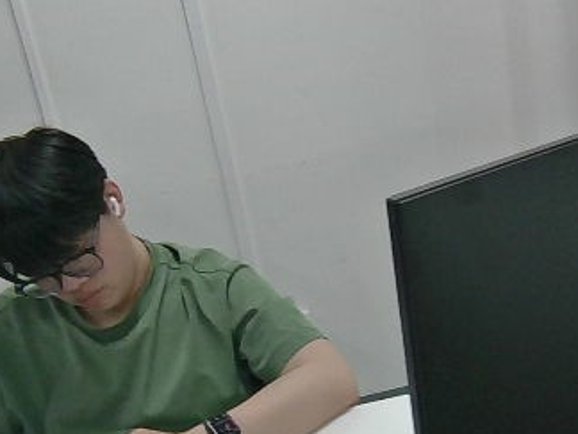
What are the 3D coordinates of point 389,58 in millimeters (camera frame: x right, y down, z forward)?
(270, -423, 2261)

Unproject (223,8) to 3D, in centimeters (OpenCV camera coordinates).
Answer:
(-16.8, -53.4, 218.5)

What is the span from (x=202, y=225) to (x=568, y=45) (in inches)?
41.10

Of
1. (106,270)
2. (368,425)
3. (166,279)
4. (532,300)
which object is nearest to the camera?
(532,300)

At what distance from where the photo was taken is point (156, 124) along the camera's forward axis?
2.235 metres

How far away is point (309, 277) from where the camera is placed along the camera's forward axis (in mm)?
2375

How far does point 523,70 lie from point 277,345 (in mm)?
1425

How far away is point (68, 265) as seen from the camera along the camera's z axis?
1.115 m

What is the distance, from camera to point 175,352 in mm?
1208

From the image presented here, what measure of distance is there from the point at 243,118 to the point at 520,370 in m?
1.843

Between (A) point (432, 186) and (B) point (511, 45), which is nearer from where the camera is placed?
(A) point (432, 186)

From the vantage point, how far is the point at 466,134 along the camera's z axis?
2.327 m

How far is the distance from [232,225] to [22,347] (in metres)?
1.144

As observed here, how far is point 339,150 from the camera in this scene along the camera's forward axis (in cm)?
230.0

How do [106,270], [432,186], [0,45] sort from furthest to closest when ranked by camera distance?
1. [0,45]
2. [106,270]
3. [432,186]

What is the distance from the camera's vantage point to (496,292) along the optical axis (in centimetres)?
43.9

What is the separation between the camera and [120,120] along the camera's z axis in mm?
2222

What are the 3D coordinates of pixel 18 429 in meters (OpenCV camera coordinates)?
(-0.397, 0.311, 1.190)

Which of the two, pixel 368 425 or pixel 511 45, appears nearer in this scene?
pixel 368 425

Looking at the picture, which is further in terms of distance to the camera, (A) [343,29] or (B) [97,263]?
(A) [343,29]

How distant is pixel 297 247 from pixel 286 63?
505 mm

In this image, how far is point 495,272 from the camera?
1.428ft

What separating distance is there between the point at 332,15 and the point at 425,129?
39.9 centimetres
